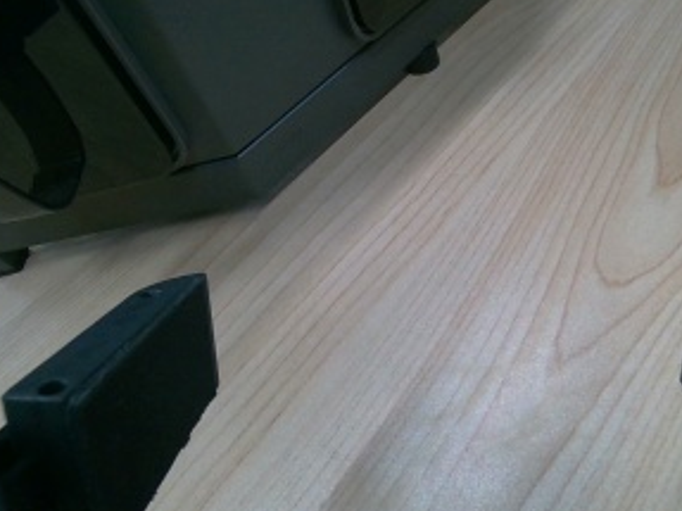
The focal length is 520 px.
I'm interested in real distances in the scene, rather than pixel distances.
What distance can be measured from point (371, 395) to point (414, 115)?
13.8 cm

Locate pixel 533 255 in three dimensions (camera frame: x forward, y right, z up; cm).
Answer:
(15.9, 6.1, 0.0)

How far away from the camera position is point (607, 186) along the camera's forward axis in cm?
17.0

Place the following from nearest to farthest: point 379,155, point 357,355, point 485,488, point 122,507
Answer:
point 122,507 → point 485,488 → point 357,355 → point 379,155

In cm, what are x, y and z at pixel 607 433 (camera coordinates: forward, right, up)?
(11.6, 6.3, -4.2)

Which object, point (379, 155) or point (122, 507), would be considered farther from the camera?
point (379, 155)

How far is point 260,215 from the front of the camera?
0.213 m

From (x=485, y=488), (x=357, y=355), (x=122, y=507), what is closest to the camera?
(x=122, y=507)

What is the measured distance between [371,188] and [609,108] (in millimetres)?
101

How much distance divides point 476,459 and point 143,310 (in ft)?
0.280

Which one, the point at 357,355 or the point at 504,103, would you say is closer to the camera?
the point at 357,355

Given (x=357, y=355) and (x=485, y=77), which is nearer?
(x=357, y=355)

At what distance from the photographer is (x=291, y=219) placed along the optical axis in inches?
8.07

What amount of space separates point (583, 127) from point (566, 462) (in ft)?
0.438

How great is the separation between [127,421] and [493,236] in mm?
130

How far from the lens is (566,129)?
196 mm

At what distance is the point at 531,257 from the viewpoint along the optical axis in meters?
0.159

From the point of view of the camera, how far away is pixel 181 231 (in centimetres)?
21.8

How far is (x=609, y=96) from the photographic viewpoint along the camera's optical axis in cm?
20.3

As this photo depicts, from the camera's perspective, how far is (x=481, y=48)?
25.6 centimetres

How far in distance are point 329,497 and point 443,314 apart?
6.0 centimetres

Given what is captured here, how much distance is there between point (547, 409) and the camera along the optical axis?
125mm

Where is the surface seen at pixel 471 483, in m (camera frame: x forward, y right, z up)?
(0.119, 0.031, -0.054)
